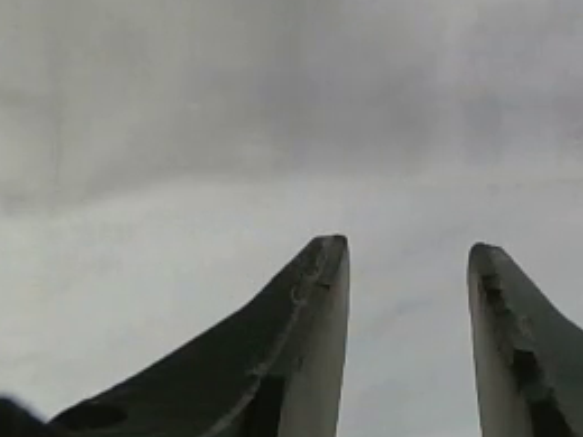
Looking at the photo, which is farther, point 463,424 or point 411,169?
point 463,424

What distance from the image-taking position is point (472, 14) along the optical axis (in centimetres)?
16.6

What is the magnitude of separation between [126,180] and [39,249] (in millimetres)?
24

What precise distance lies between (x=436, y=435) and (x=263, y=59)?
0.12 m

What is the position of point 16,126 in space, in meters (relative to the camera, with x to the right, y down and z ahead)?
(-0.050, -0.017, 0.170)

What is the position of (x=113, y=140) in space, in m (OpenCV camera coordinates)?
(-0.034, -0.015, 0.174)

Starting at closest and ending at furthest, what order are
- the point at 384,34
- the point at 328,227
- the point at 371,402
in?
1. the point at 384,34
2. the point at 328,227
3. the point at 371,402

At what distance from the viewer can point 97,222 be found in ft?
0.61

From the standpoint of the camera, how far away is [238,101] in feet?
0.56

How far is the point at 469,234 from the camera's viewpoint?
0.20 metres

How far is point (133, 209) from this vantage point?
18.4 cm

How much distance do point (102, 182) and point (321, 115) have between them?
0.04 meters

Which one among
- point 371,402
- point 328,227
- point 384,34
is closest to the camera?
point 384,34

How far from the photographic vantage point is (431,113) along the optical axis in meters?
0.18

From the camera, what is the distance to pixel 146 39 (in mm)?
162

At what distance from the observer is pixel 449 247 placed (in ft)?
0.66

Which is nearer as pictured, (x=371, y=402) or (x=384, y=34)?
(x=384, y=34)

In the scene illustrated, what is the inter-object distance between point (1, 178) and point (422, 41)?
8.5 cm

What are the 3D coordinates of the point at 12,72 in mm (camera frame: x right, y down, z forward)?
(-50, -26, 164)

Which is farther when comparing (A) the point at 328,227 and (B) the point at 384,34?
(A) the point at 328,227

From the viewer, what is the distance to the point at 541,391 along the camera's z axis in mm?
83

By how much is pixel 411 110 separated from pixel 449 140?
0.038 feet

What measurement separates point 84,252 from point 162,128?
34mm
